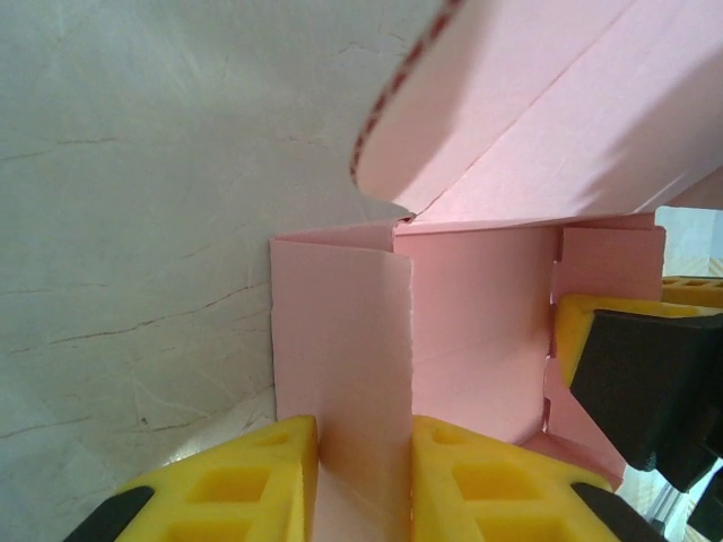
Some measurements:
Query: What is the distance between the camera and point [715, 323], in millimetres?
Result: 136
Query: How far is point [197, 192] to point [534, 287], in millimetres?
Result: 149
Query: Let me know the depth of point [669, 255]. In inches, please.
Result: 15.5
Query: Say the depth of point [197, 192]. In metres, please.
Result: 0.090
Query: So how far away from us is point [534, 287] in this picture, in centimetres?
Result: 18.9
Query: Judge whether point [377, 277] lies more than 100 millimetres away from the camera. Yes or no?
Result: No.
